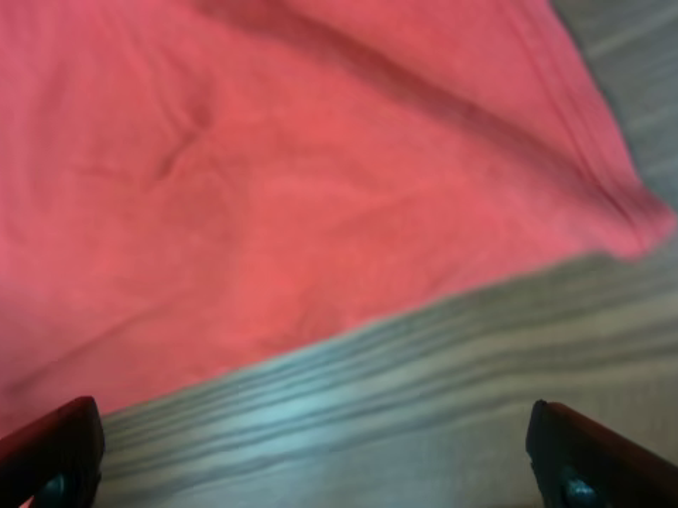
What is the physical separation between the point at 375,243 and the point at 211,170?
88 mm

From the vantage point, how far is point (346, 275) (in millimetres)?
227

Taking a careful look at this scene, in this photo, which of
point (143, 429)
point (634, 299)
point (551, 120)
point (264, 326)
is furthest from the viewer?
point (143, 429)

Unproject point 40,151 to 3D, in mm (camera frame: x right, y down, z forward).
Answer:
(-162, -56, 242)

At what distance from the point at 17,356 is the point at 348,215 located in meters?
0.260

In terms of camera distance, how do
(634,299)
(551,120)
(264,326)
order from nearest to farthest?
(551,120)
(634,299)
(264,326)

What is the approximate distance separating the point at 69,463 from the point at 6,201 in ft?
0.794

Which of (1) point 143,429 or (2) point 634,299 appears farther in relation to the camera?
(1) point 143,429

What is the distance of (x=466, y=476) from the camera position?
0.260 meters

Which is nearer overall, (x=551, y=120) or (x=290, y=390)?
(x=551, y=120)

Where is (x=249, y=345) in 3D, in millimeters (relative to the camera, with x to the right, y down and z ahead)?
(-51, 51, 258)

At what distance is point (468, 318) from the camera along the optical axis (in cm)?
22.3

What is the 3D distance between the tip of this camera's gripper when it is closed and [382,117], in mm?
139

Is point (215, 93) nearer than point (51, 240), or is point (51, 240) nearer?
point (215, 93)

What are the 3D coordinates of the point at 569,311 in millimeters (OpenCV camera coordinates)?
(105, 26, 211)

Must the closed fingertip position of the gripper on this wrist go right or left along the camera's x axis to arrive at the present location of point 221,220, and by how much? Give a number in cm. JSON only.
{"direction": "left", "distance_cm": 5.7}

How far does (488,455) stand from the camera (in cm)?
25.1

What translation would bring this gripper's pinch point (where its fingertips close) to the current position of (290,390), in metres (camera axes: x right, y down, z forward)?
(-0.025, 0.045, 0.171)

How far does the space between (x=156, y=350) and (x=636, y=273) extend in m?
0.256

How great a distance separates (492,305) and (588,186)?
67 millimetres

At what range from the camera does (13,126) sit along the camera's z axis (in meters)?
0.240

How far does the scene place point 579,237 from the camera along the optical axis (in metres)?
0.187

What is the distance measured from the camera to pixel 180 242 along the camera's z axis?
24.3cm

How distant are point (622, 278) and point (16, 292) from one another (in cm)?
34.1

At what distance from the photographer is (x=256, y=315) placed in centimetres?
24.9

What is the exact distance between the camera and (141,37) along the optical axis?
20.6 centimetres

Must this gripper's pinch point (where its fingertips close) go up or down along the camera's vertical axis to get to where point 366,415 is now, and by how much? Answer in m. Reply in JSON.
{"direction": "down", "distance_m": 0.057}
